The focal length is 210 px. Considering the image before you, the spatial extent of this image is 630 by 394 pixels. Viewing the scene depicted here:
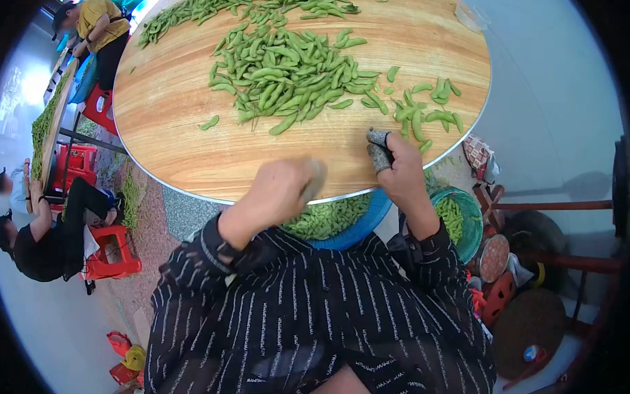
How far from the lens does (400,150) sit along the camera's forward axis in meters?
0.241

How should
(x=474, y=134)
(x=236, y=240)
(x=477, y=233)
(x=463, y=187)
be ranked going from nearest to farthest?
(x=236, y=240) → (x=477, y=233) → (x=474, y=134) → (x=463, y=187)

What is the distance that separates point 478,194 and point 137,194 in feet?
7.441

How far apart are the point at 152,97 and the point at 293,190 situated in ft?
1.351

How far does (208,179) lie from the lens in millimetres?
317

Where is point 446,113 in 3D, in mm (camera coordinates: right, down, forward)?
(232, -143, 295)

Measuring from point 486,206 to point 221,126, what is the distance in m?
1.333

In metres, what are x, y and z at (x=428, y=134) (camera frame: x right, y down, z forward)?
(0.190, -0.102, 0.304)

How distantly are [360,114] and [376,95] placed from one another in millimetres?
44

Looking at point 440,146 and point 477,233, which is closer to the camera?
point 440,146

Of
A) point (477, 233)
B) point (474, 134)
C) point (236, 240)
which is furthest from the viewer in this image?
point (474, 134)

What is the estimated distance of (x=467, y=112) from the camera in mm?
305

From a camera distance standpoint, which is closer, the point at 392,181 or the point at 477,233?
the point at 392,181

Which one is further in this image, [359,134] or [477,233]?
[477,233]

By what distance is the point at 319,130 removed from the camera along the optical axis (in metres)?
0.314

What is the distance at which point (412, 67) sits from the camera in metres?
0.312

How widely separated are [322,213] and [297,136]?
23.1 centimetres

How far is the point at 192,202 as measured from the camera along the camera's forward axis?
3.567 ft

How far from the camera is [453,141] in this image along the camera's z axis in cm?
30.6

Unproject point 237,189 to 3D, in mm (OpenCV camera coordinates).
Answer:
(-121, -12, 317)

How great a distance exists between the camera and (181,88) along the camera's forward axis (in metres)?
0.328

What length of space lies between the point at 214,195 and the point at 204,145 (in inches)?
3.50

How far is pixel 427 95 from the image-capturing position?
30.9 cm
